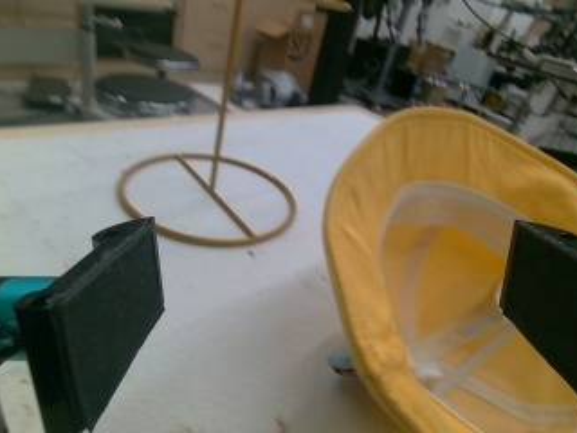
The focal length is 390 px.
depth from camera for pixel <534, 105>
Use millimeters.
Answer:
2190
distance camera pixel <549, 343>
Use millimeters.
Answer:
77
Give me the range from the camera to pixel <484, 230>. Use millimeters.
Answer:
248
Along the optical axis, what's the offset from pixel <365, 390> to pixel <161, 161>? Use millimeters.
Answer:
177
i need the depth for pixel <98, 267>
Use millimeters.
Answer:
67
Does pixel <33, 69> fall at a range of less than 4000 millimetres from the camera? (yes/no)
Answer:
Yes.
